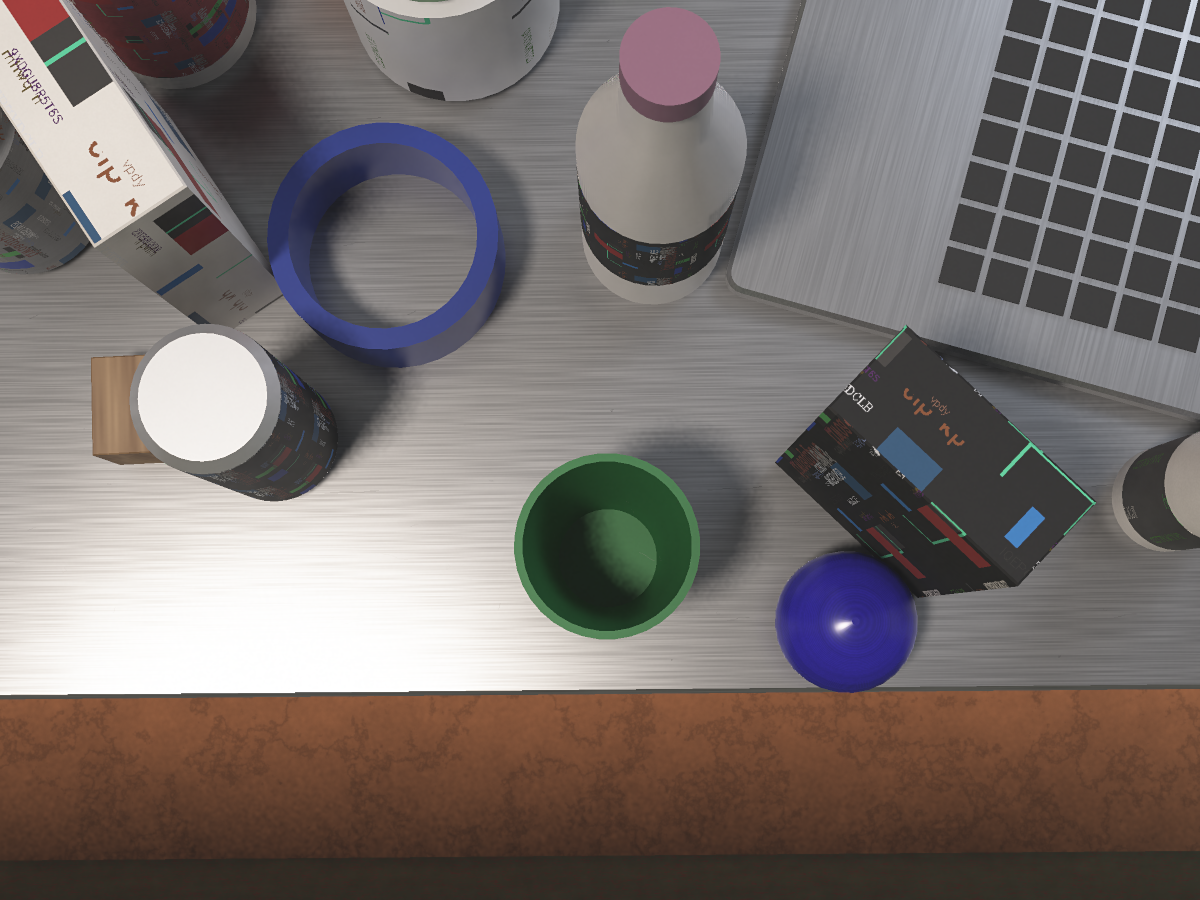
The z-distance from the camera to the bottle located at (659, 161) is 0.561 metres.
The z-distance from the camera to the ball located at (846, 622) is 0.663 metres.
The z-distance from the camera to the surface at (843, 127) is 0.730 metres.
